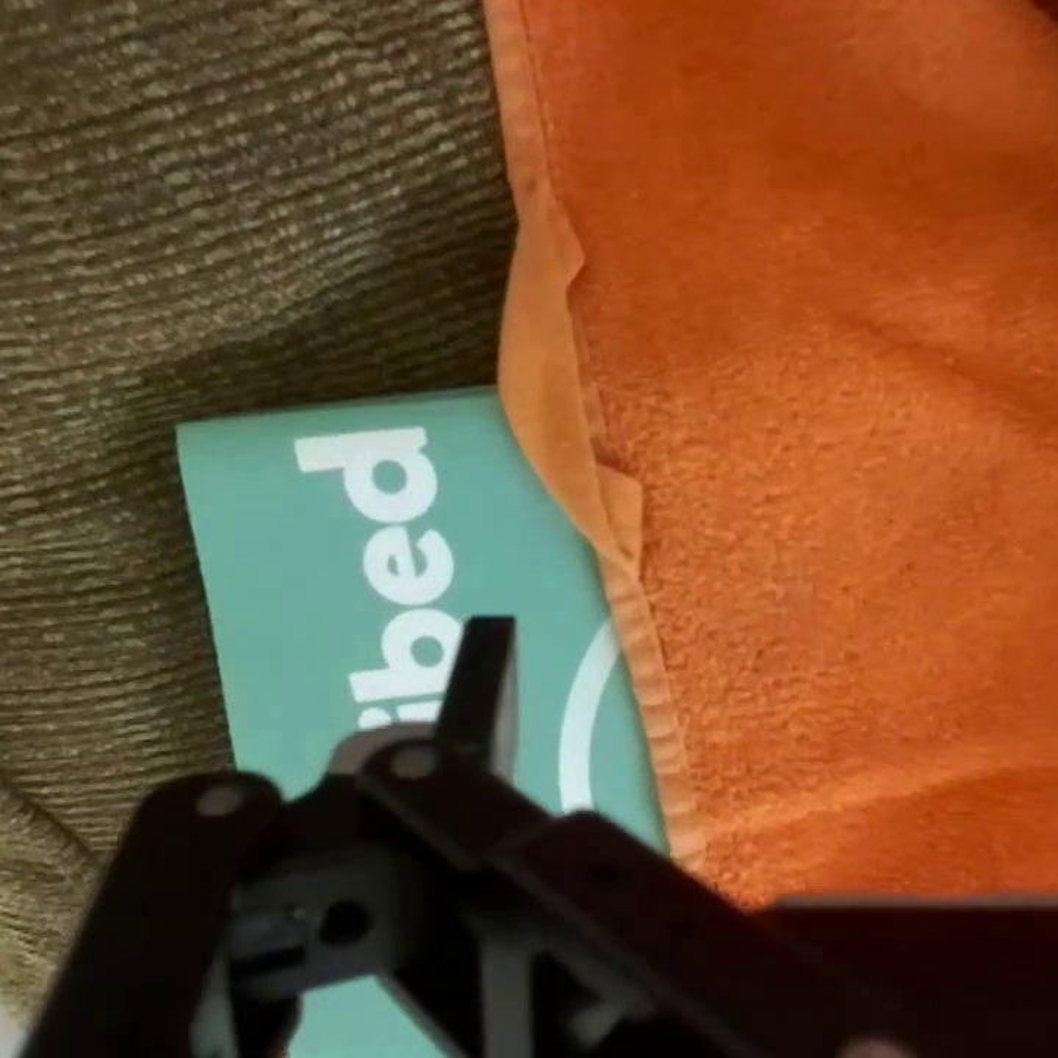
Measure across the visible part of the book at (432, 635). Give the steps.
True span ≈ 7.9 cm
Endpoints: (221, 675), (605, 603)
Apparent span = √((605 − 221)² + (675 − 603)²) = 391 px
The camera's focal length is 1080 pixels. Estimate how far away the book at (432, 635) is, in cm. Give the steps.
Depth = focal length × true span / apparent span = 1080 × 7.9 / 391 = 21.8 cm
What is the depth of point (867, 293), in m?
0.210
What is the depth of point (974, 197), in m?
0.208
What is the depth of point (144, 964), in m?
0.086
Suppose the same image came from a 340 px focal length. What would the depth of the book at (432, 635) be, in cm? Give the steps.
Depth = focal length × true span / apparent span = 340 × 7.9 / 391 = 6.9 cm
